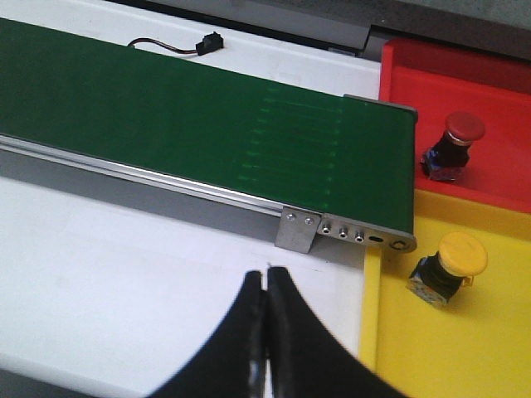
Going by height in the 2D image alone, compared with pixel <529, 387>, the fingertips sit higher.
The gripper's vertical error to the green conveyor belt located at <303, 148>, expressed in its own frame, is 2.7 centimeters down.
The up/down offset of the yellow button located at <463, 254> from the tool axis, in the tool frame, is 8.8 centimeters down.
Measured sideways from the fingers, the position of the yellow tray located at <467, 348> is 17.1 centimeters right.
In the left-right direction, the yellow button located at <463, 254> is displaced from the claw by 15.0 centimeters right.
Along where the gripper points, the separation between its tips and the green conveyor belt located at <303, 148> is 27.0 centimeters.
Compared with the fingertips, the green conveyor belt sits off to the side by 3.2 centimeters right.
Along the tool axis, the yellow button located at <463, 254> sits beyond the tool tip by 18.3 centimeters.
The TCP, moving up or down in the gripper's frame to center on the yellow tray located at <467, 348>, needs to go 18.1 centimeters down.
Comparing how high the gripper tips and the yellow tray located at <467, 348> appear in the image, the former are higher.
